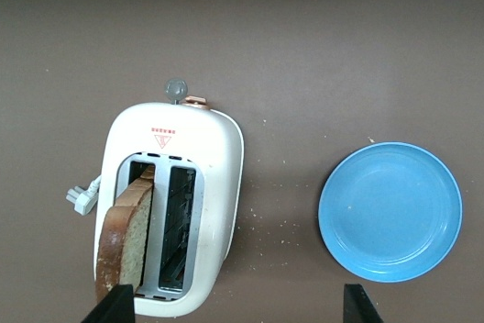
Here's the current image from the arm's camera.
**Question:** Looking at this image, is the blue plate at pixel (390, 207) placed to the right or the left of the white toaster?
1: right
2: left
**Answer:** 1

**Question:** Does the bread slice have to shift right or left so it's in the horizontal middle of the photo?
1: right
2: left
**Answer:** 1

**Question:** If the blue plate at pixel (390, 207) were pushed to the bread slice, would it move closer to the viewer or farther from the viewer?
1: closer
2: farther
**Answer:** 1

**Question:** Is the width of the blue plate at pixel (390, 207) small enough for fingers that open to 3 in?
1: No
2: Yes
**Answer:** 1

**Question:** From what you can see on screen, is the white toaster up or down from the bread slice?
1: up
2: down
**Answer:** 1

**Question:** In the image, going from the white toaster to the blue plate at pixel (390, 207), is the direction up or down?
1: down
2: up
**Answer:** 1

